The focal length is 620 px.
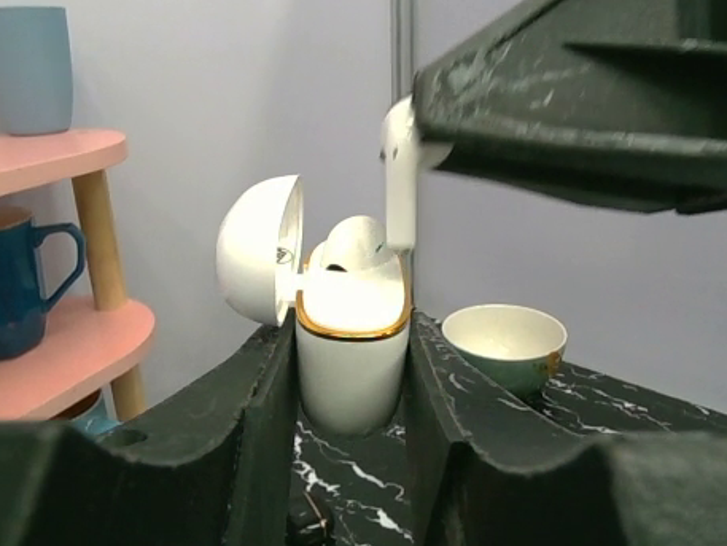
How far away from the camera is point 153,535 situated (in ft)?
0.162

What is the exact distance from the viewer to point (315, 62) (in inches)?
33.25

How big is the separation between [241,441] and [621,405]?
77.2cm

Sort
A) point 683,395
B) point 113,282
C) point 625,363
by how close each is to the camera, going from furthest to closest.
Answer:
point 625,363 → point 683,395 → point 113,282

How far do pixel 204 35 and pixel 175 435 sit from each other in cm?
71.5

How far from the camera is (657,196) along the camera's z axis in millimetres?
157

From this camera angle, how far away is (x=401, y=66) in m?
0.959

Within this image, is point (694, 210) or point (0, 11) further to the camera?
point (0, 11)

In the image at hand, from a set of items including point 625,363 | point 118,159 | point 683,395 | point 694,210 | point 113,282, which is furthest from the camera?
point 625,363

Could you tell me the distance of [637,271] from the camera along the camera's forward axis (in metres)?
0.826

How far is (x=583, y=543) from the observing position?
1.62 inches

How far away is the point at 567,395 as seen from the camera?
78.1 cm

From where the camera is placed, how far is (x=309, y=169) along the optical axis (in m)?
0.888

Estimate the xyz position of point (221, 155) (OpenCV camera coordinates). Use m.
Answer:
(-0.177, -0.147, 0.766)

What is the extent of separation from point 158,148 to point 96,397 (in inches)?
11.78

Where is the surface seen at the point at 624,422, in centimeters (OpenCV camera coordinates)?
(30.2, 17.3, 72.5)

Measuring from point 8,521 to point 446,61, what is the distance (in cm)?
10.7

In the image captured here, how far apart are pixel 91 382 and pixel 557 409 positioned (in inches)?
20.77

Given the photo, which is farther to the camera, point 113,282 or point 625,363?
point 625,363

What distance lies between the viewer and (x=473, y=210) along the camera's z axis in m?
0.971

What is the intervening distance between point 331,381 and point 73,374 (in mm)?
424

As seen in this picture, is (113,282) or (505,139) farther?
(113,282)

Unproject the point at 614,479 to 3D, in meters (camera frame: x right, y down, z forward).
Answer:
(0.014, 0.012, 0.036)
